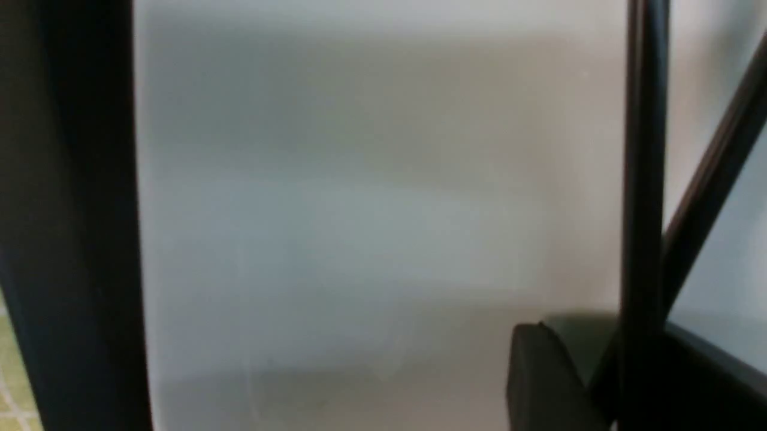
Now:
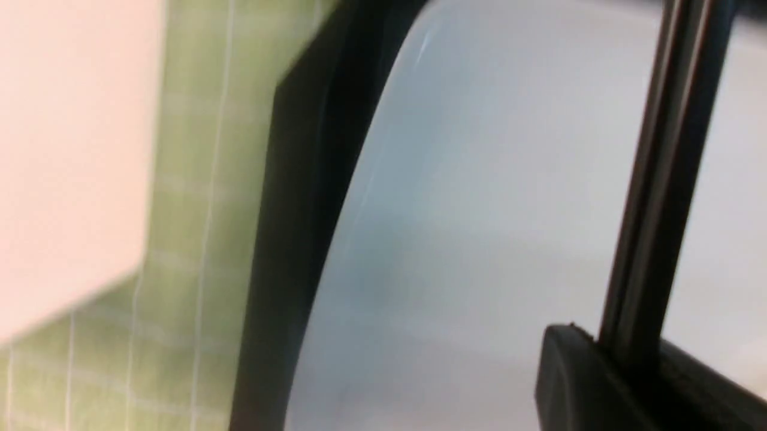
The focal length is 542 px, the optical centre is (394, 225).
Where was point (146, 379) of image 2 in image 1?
out of view
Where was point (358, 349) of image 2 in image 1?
[276, 290]
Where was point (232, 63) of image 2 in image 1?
out of view
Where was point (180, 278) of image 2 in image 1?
out of view
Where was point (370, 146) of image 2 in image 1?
out of view
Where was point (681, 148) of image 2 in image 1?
on the gripper
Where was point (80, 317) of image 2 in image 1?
out of view
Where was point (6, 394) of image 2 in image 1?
out of view
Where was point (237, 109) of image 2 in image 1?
out of view
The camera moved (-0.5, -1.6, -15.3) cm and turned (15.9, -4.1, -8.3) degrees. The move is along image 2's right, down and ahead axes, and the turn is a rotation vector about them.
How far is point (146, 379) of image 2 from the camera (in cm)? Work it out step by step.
In image 1: out of view, so can't triangulate
Estimated depth ≈ 32.4 cm
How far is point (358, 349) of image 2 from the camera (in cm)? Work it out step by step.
In image 1: (276, 290)
Lens distortion: small
With the camera's turn undone = (276, 290) rotated by (-15.9, 4.1, 8.3) degrees = (289, 433)
Shift in y = 433 − 349 = 84 px
Pixels from centre = 433 − 225 = 208 px
Depth = (focal length × move down − pixels from centre × move ahead) ÷ shift = (542 × (-1.6) − 208 × (-15.3)) ÷ 84 = (-867.2 − (-3182.4)) ÷ 84 = 2315.2 ÷ 84 = 27.6 cm
